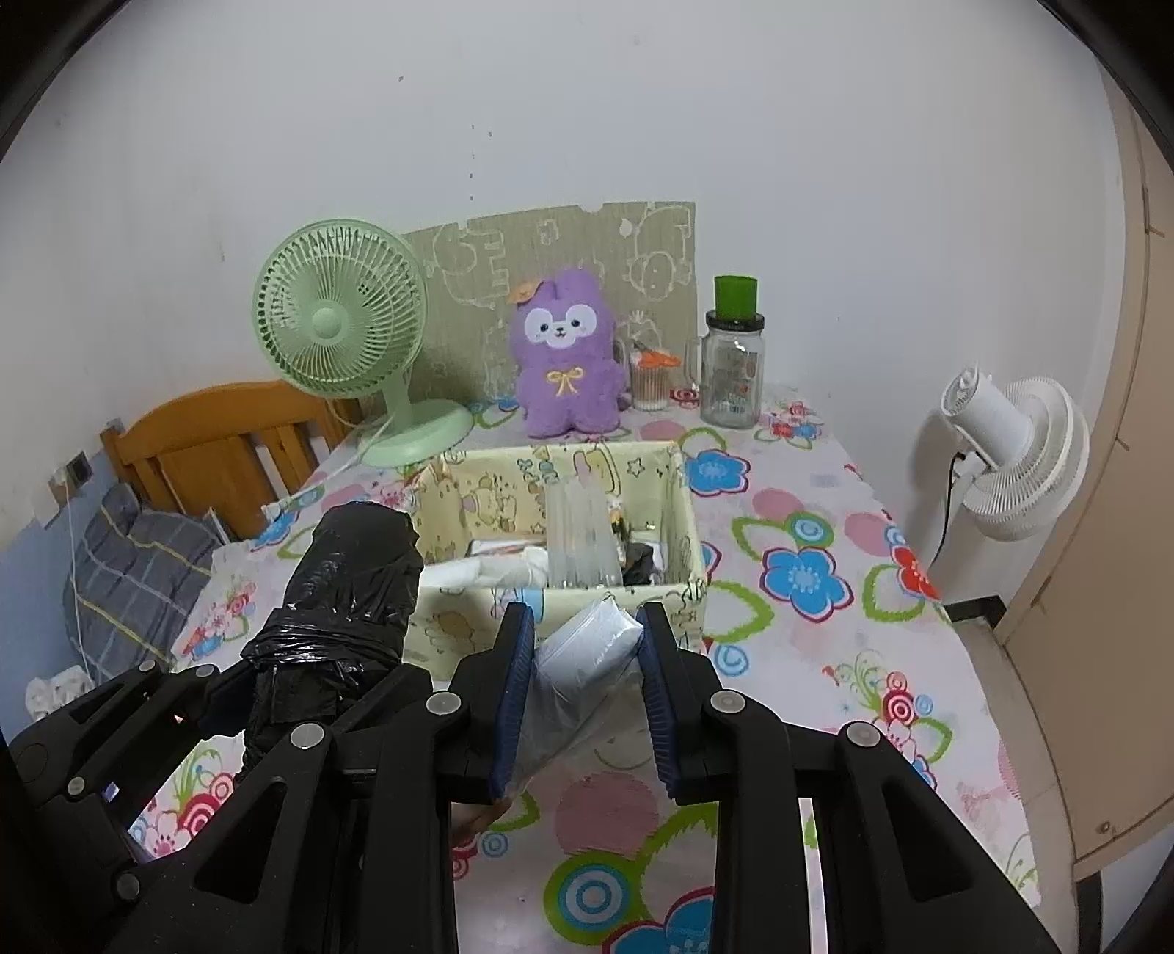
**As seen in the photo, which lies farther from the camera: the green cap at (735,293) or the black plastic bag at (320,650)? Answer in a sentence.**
Of the two, the green cap at (735,293) and the black plastic bag at (320,650), the farther is the green cap.

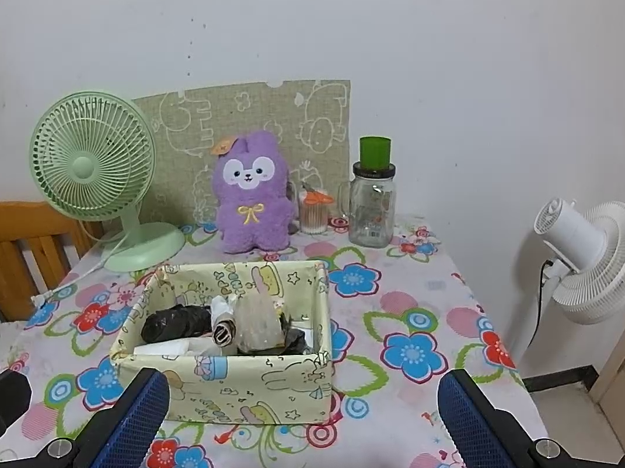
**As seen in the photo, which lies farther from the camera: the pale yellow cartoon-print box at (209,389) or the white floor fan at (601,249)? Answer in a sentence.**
Of the two, the pale yellow cartoon-print box at (209,389) and the white floor fan at (601,249), the farther is the white floor fan.

